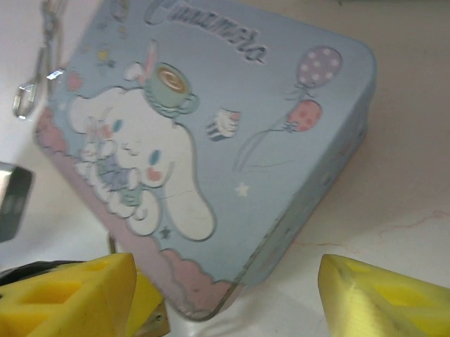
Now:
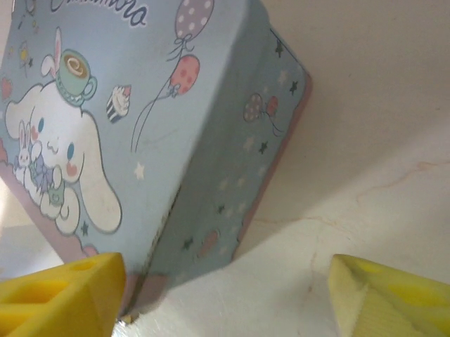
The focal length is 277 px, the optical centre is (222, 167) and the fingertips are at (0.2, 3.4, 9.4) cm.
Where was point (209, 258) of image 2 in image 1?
[263, 272]
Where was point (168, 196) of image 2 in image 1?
[274, 217]
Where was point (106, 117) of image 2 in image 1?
[206, 134]
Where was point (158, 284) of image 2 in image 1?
[237, 292]
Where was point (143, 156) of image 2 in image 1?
[248, 177]
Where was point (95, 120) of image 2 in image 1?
[191, 134]
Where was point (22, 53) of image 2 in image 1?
[101, 53]
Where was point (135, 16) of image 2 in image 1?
[252, 53]
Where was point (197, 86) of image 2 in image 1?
[317, 128]
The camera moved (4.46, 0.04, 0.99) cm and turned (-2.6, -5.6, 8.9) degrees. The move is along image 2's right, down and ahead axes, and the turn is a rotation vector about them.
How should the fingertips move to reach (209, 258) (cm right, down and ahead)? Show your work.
Same point in image 1: (263, 272)
Lens distortion: small
Without the rotation = (263, 272) rotated by (2.6, 5.6, -8.9) degrees = (305, 250)
Shift in x = 305 − 209 = 96 px
Pixels from centre = 305 − 222 = 83 px
Depth = (focal length × move right − pixels from centre × move ahead) ÷ shift = (277 × 4.46 − 83 × 0.99) ÷ 96 = (1235.42 − 82.17) ÷ 96 = 1153.25 ÷ 96 = 12.0 cm
Right of the camera = (x − centre x) × depth ÷ focal length = (209 − 222) × 12.0 ÷ 277 = -0.6 cm
Down from the camera = (y − centre y) × depth ÷ focal length = (258 − 167) × 12.0 ÷ 277 = 3.9 cm
From the fingertips = (right, down, depth) − fingertips = (-0.6, 3.9, 12.0) − (0.2, 3.4, 9.4) = (-0.8, 0.5, 2.6) cm
If I closed now, would that point be between the fingertips? no
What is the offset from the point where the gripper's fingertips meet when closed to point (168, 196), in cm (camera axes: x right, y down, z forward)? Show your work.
Same point in image 1: (274, 217)
Lens distortion: small
Without the rotation = (274, 217) rotated by (2.6, 5.6, -8.9) degrees = (308, 194)
Shift in x = 308 − 168 = 140 px
Pixels from centre = 308 − 222 = 86 px
Depth = (focal length × move right − pixels from centre × move ahead) ÷ shift = (277 × 4.46 − 86 × 0.99) ÷ 140 = (1235.42 − 85.14) ÷ 140 = 1150.28 ÷ 140 = 8.2 cm
Right of the camera = (x − centre x) × depth ÷ focal length = (168 − 222) × 8.2 ÷ 277 = -1.6 cm
Down from the camera = (y − centre y) × depth ÷ focal length = (196 − 167) × 8.2 ÷ 277 = 0.9 cm
From the fingertips = (right, down, depth) − fingertips = (-1.6, 0.9, 8.2) − (0.2, 3.4, 9.4) = (-1.8, -2.5, -1.2) cm
If I closed now, would that point be between the fingertips? no
